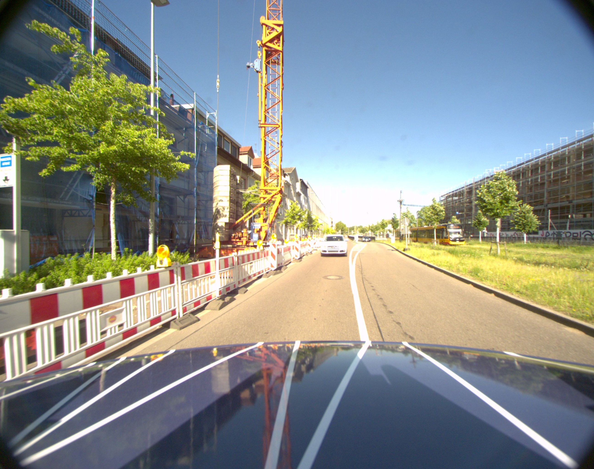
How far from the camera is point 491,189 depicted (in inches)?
553

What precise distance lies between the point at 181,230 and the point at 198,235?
1742mm

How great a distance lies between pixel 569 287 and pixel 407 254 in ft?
33.7

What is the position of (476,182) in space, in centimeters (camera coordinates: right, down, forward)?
(6166, -1877, 7226)

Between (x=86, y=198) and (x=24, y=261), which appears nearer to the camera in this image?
(x=24, y=261)

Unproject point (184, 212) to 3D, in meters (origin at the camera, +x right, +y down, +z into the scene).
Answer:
(-7.51, -1.59, 13.79)

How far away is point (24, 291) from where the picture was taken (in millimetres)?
4463

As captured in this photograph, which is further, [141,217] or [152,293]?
[141,217]

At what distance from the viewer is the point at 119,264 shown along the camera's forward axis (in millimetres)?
6837

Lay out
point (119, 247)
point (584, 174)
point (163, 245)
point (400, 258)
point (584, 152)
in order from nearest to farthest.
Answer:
point (119, 247), point (163, 245), point (400, 258), point (584, 152), point (584, 174)

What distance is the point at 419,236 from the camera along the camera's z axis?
42.1 meters

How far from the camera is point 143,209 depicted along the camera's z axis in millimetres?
9814

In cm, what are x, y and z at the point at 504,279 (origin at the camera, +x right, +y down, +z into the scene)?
(696, 143, 706)

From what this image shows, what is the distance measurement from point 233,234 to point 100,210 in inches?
241

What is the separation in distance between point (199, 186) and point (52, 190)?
6.83m

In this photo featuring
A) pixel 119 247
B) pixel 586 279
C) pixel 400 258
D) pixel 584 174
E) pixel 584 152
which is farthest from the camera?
pixel 584 174

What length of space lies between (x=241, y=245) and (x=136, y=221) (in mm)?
5299

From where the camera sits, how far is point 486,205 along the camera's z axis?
13624 mm

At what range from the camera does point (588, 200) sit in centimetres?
4003

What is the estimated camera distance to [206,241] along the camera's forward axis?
52.5 ft

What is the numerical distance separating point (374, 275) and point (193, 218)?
407 inches

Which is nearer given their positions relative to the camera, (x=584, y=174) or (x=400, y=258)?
(x=400, y=258)

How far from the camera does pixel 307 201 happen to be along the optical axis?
2302 inches
